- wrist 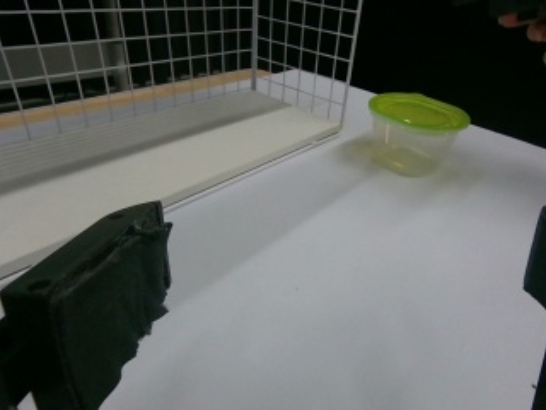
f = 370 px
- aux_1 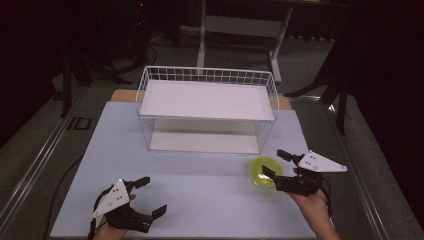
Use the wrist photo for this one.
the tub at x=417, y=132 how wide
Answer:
84 millimeters
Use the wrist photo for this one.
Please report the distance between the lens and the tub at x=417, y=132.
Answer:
353 millimeters
